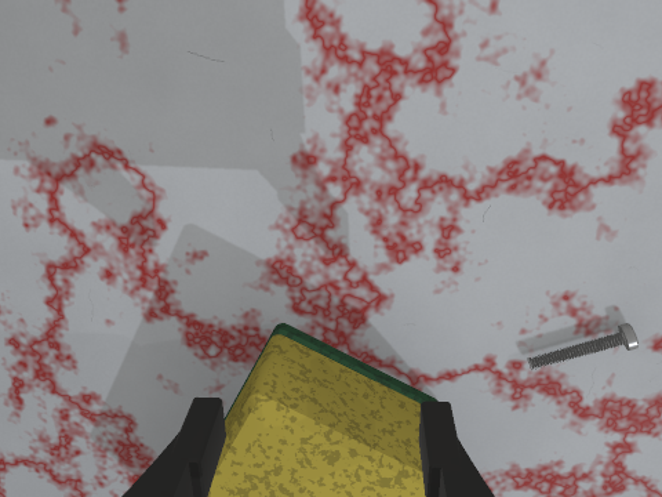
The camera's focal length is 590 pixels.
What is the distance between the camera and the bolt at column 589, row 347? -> Maybe 16.8 centimeters.
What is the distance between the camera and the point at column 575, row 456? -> Maybe 18.8 centimeters.
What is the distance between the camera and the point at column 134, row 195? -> Maybe 17.0 centimeters.
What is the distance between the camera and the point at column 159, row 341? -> Maybe 18.7 centimeters.
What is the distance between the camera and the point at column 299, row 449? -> Maybe 14.7 centimeters.
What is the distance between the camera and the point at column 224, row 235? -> Maybe 17.2 centimeters.
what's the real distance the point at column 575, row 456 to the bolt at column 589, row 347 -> Looks like 4.3 centimeters.
